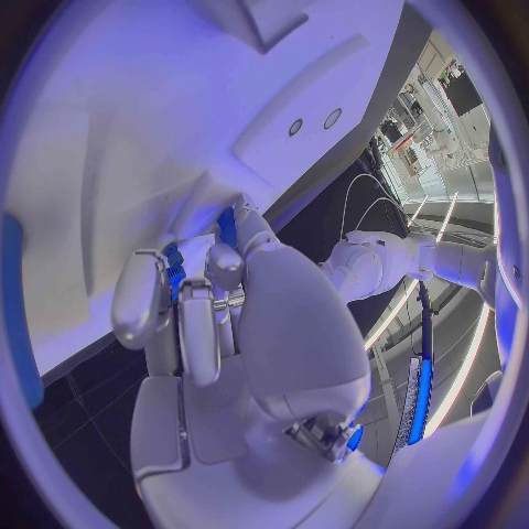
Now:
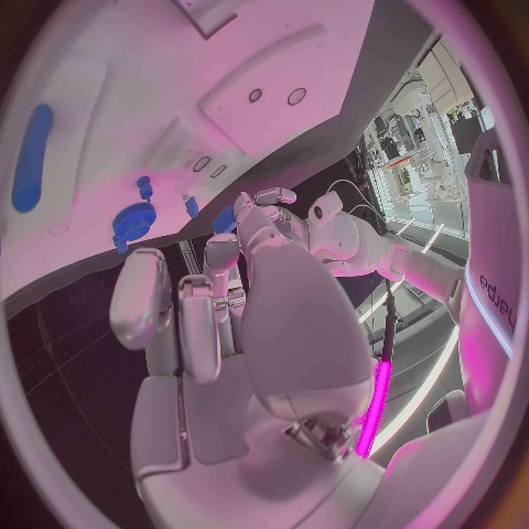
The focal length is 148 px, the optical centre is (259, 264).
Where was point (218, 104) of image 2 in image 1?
[257, 145]
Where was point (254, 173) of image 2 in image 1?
[279, 203]
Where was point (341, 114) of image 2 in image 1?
[362, 120]
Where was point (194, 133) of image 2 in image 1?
[228, 186]
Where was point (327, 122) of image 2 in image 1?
[348, 133]
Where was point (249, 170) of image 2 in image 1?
[276, 202]
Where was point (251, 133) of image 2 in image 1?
[285, 168]
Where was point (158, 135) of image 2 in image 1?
[183, 197]
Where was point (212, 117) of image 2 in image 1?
[249, 163]
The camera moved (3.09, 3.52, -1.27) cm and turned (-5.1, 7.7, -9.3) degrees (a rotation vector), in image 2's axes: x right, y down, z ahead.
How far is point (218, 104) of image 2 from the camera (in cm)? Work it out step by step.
Same point in image 1: (257, 145)
Lens distortion: too large to triangulate
Depth by eye: about 8.8 cm
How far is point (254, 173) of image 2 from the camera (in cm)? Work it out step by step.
Same point in image 1: (279, 203)
Lens distortion: too large to triangulate
Depth by eye: about 28.3 cm
